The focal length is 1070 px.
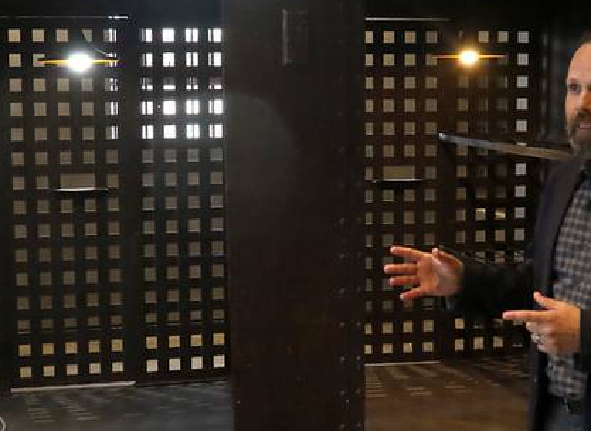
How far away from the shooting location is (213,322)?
18.8 ft

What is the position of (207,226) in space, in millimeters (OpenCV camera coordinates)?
(-464, 56, 5634)

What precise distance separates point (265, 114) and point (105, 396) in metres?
2.39

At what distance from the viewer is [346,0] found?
12.1 feet

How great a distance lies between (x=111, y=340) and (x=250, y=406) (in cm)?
208

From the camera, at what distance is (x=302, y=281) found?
12.1 feet

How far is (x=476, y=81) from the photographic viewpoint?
5.89 metres

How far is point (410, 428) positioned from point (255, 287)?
1.58 m

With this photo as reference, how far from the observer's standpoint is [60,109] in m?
5.38

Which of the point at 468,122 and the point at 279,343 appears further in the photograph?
the point at 468,122

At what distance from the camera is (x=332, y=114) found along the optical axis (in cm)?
368

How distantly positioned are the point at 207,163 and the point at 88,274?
2.78 feet

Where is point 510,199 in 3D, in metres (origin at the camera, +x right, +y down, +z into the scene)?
(1.19, -0.09, 6.01)

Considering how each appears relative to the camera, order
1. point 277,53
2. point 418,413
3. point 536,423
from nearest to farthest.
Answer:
point 536,423 < point 277,53 < point 418,413

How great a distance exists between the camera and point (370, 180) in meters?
5.82

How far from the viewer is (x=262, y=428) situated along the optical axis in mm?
3717

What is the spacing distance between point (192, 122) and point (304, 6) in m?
2.01

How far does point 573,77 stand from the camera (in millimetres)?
2052

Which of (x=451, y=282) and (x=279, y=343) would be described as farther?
(x=279, y=343)

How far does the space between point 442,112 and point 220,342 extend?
1743mm

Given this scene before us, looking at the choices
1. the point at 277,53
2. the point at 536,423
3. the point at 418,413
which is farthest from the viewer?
the point at 418,413

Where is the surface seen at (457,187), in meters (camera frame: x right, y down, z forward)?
(0.89, -0.15, 5.95)

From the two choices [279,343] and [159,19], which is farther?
[159,19]
